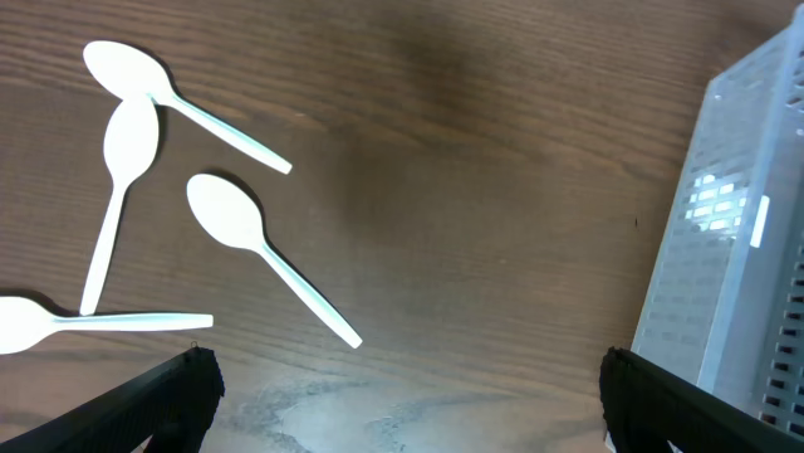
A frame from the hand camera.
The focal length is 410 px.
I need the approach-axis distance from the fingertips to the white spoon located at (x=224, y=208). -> 20.3 cm.
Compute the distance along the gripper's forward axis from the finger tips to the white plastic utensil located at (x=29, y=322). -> 14.9 cm.
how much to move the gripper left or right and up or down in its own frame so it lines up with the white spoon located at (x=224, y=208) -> Left 13.3 cm; down 4.7 cm.
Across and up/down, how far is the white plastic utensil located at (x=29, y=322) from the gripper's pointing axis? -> Left 25.9 cm; down 10.9 cm.
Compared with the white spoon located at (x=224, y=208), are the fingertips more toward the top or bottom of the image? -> Bottom.
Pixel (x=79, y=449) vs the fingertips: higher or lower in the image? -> Lower.
